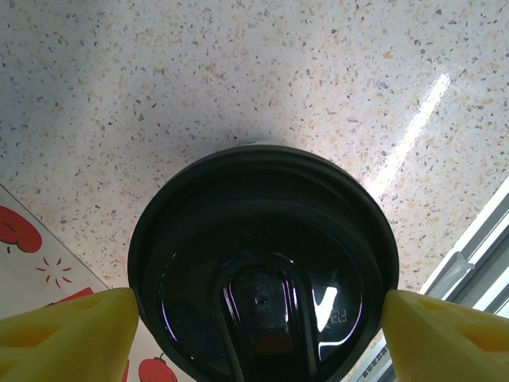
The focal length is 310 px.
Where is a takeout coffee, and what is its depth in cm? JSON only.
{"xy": [262, 207], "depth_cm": 8.2}
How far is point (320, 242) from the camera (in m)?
0.085
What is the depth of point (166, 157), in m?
0.203
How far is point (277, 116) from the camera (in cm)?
19.2
